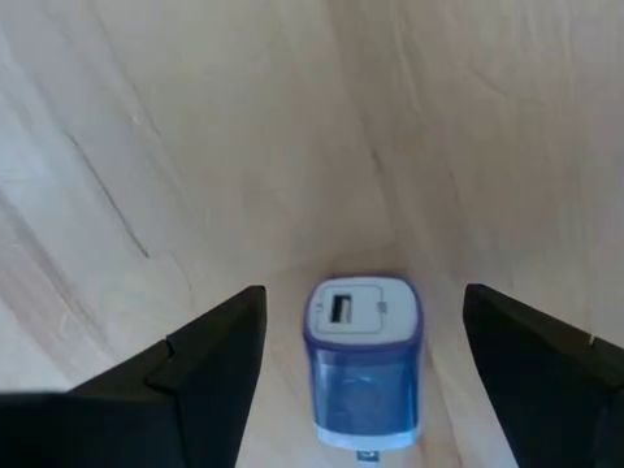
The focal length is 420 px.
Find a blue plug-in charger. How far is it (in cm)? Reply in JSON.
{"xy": [363, 317], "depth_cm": 10.2}
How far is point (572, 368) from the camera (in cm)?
6.6
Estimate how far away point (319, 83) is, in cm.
9.3
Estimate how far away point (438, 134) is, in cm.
9.8
